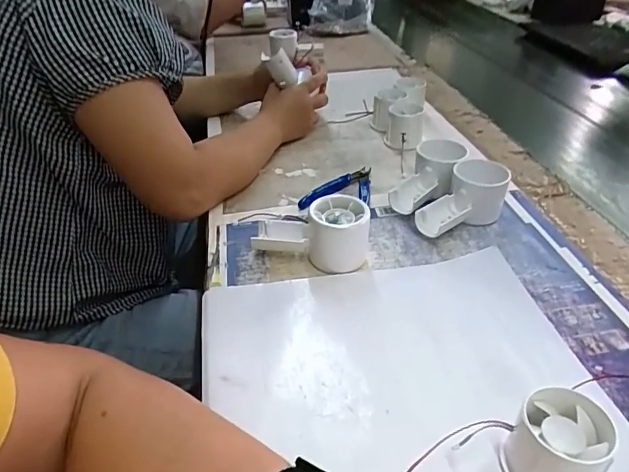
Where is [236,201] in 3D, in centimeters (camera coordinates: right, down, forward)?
(-9.4, -4.2, 57.0)

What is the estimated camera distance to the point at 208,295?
43.7 centimetres

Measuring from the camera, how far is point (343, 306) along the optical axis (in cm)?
42.7

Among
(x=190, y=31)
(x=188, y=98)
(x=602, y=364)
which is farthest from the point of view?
(x=190, y=31)

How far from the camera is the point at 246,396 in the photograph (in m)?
0.357

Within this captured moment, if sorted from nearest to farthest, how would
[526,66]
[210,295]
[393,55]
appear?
[210,295] → [393,55] → [526,66]

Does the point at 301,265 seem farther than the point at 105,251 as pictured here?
No

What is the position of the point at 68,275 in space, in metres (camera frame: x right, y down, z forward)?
(-0.303, 0.049, 0.581)

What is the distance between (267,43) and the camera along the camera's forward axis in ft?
3.776

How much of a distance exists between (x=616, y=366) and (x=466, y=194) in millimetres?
213

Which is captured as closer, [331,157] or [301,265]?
[301,265]

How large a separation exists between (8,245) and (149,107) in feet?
0.795

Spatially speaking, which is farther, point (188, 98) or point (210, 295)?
point (188, 98)

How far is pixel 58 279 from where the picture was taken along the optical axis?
1.886ft

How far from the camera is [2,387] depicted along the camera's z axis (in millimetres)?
233

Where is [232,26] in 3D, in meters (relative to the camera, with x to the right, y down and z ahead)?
(-0.198, -0.507, 1.139)

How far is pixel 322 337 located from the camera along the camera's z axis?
399 mm

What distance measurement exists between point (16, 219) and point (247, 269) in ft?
0.951

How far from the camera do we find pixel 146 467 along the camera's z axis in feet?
0.835

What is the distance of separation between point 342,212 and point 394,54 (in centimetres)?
68.0

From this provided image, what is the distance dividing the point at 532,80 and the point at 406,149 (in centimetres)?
87.8

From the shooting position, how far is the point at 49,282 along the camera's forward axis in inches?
22.51

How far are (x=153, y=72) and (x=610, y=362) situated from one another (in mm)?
498
